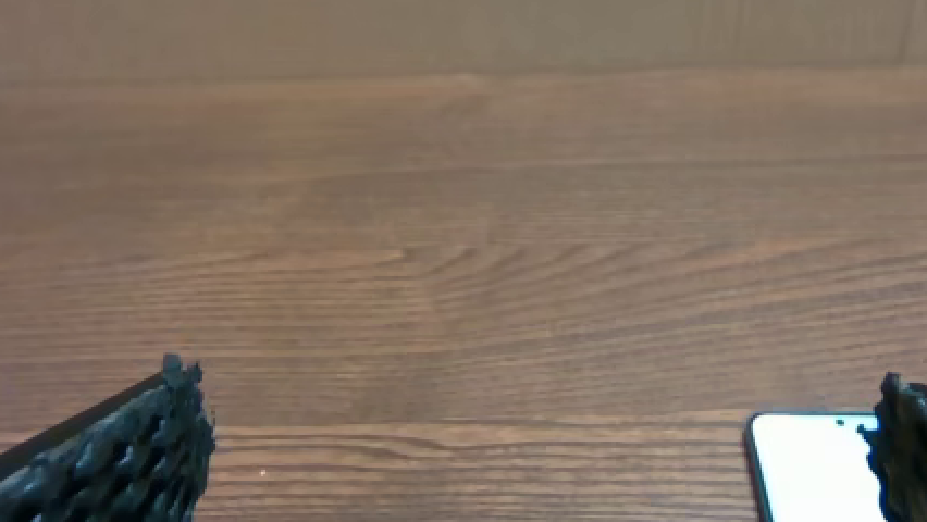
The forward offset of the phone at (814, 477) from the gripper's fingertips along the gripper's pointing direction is 119 millimeters.
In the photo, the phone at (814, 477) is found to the right of the gripper.
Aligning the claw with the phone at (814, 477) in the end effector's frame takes 103 millimeters right and 157 millimeters down.
